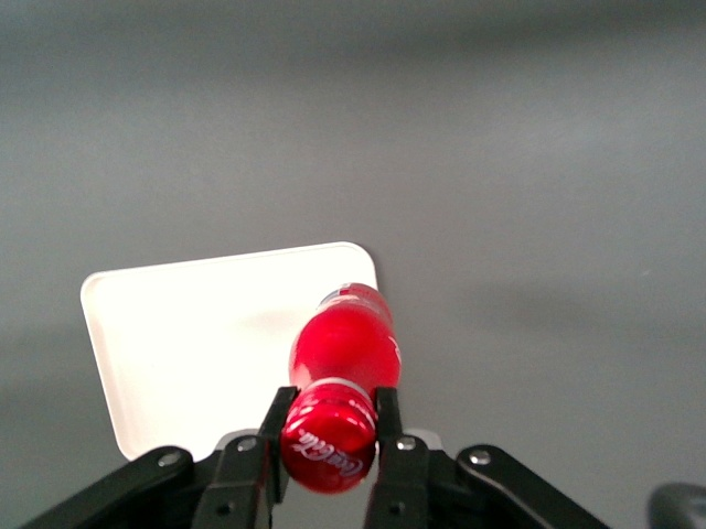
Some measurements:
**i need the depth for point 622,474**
50.4 cm

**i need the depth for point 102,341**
54.2 cm

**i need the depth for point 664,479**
50.0 cm

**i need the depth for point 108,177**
50.8 cm

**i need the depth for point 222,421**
54.6 cm

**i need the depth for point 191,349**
53.4 cm

